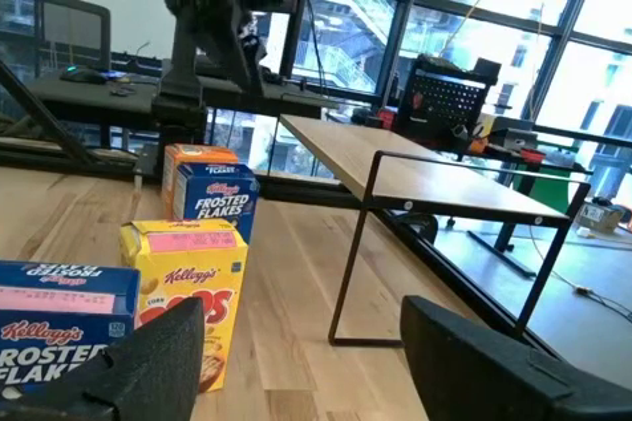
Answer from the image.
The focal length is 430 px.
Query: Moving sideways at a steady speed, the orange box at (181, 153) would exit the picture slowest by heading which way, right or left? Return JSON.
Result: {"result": "right"}
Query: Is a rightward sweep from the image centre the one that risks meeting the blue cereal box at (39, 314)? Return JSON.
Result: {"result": "no"}
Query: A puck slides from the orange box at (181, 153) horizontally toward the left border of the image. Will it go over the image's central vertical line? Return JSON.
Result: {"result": "no"}
